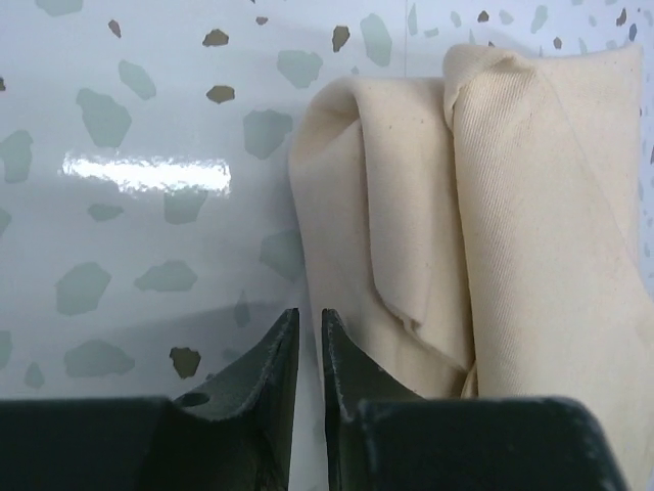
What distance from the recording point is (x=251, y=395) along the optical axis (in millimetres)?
74

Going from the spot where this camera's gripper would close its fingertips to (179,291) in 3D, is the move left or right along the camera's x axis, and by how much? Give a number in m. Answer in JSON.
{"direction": "left", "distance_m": 0.050}

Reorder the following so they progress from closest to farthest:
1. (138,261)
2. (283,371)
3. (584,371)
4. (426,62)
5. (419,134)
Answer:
(283,371), (419,134), (138,261), (584,371), (426,62)

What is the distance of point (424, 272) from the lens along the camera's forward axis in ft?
0.39

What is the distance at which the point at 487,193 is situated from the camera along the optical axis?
119 millimetres

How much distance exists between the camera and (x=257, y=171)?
162 millimetres

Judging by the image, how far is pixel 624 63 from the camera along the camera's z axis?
0.16 m

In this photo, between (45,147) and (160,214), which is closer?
(45,147)

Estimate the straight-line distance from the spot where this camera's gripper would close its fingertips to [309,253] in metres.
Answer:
0.03

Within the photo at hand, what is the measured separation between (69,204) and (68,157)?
0.59 inches

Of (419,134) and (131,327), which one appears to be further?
(131,327)

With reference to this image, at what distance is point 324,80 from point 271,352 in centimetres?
12.6

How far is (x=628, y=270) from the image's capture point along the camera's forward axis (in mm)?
172

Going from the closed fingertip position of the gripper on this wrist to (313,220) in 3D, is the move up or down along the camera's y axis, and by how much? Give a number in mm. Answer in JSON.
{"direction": "up", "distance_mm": 35}

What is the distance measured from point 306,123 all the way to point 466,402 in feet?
0.43

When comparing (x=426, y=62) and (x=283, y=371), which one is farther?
(x=426, y=62)

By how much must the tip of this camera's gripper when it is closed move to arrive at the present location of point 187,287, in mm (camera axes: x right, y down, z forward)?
(-47, -10, 3)

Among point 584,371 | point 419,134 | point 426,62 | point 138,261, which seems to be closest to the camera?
point 419,134

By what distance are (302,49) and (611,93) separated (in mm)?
124

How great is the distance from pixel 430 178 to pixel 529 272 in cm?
4.6

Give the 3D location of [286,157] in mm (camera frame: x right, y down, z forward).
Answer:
(-20, -39, 168)

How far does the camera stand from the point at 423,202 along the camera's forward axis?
119mm

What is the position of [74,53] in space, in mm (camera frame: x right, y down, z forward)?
(-83, -62, 126)

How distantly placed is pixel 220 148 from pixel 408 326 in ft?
0.32

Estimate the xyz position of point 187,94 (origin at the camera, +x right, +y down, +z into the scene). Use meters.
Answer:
(-0.054, -0.056, 0.145)

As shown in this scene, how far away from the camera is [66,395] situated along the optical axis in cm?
13.3

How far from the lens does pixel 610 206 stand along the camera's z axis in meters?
0.16
